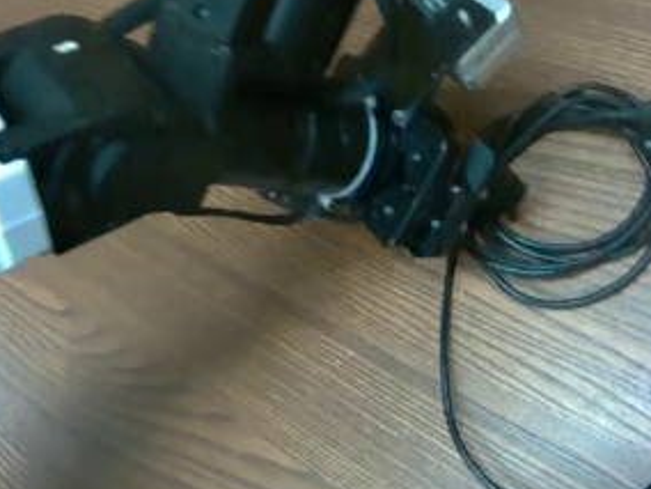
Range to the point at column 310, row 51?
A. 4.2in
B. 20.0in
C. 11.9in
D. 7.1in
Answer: C.
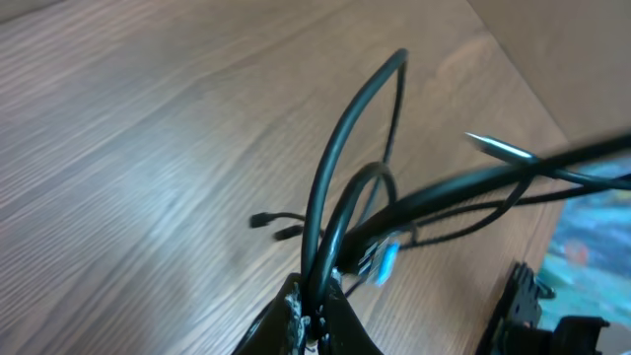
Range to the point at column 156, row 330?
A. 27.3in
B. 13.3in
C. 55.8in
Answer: B.
